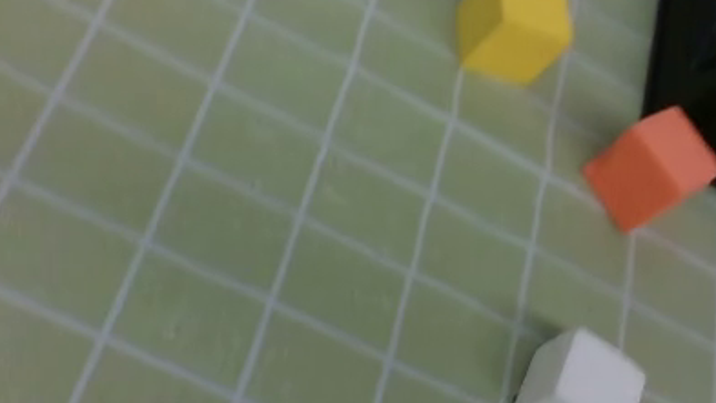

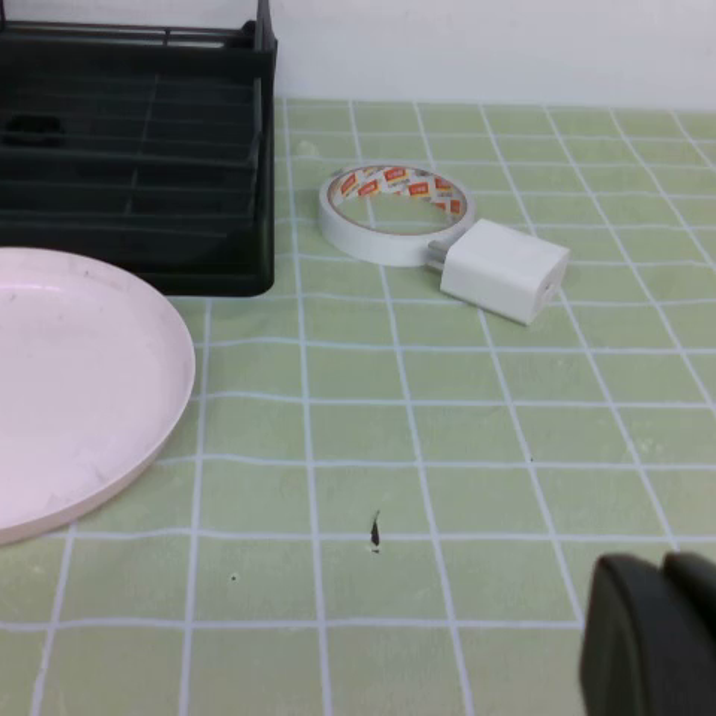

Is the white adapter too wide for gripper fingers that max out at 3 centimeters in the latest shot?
yes
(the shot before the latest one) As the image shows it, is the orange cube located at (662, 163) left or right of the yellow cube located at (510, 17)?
right
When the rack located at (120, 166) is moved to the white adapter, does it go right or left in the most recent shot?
right
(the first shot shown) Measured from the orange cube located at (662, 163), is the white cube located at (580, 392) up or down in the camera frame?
down
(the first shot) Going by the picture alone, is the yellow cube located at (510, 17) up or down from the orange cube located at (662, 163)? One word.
up
